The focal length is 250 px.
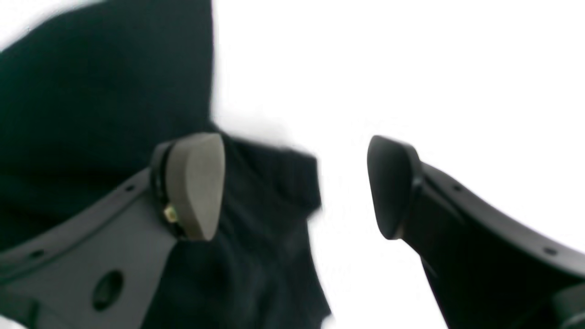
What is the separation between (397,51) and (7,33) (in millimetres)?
275

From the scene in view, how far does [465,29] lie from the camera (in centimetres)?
18.5

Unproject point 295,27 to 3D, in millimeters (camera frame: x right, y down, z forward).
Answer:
(2, -98, 179)

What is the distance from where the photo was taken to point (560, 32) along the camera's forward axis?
0.619 ft

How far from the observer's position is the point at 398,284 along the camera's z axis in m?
0.198

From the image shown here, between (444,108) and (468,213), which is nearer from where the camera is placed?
(468,213)

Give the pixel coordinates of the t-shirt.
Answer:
[101,92]

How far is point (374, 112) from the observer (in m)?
0.187

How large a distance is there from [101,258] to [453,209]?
0.269 ft

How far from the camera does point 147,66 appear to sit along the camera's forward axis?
0.514 feet

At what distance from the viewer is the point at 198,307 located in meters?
0.185

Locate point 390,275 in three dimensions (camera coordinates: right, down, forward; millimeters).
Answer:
(77, 87, 197)

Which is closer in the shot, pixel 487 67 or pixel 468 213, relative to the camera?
pixel 468 213

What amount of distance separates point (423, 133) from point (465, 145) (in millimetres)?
35

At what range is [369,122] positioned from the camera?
0.614ft

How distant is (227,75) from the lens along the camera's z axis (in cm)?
17.9

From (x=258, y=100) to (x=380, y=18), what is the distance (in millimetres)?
106

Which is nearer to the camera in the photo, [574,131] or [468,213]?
[468,213]
